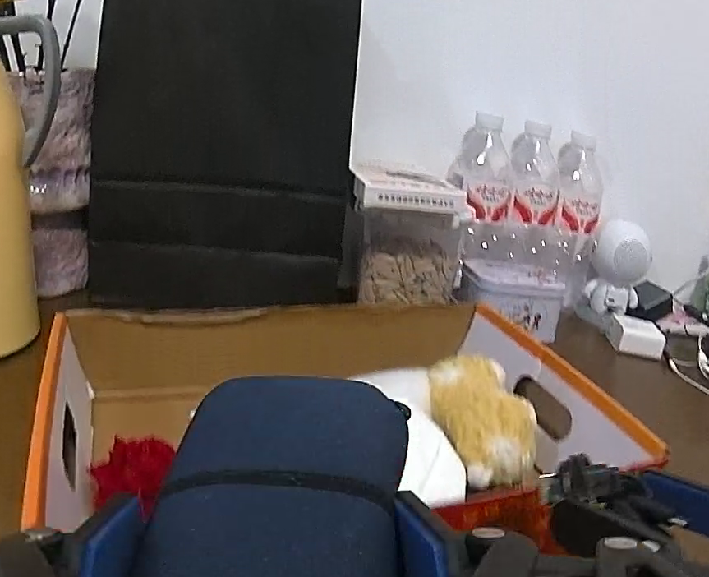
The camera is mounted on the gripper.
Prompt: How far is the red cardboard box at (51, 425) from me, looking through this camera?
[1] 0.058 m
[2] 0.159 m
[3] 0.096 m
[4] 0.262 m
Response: 4

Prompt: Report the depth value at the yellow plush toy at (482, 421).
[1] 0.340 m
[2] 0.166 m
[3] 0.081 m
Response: 1

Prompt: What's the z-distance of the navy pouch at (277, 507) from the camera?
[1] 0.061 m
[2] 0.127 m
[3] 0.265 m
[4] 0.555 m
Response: 2

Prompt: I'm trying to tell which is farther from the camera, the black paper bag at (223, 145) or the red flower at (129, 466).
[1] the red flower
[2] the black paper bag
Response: 2

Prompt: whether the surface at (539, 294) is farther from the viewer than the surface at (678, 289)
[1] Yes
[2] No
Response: 2

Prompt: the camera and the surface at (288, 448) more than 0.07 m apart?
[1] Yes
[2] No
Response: 1

